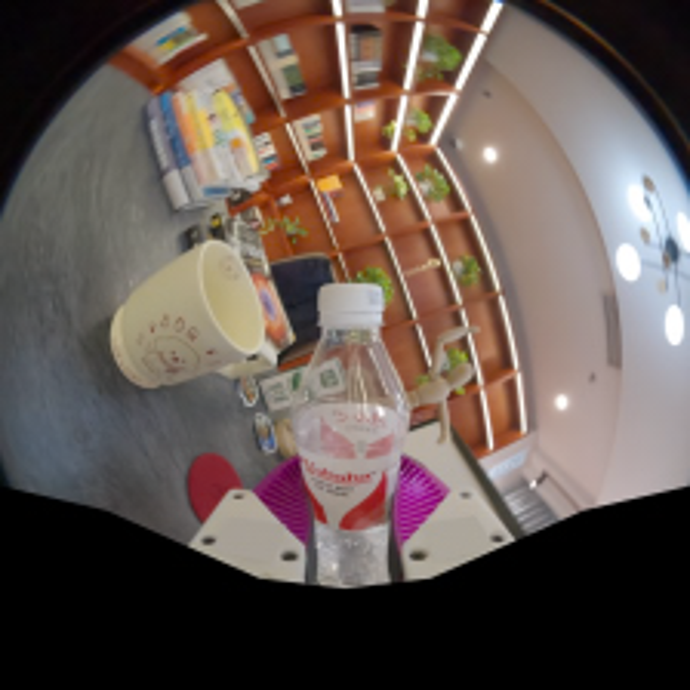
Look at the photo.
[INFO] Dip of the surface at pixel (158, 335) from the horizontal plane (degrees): 88
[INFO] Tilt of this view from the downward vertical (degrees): 84
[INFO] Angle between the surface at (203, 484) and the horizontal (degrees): 1
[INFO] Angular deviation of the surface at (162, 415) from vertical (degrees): 90
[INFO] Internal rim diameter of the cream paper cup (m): 0.084
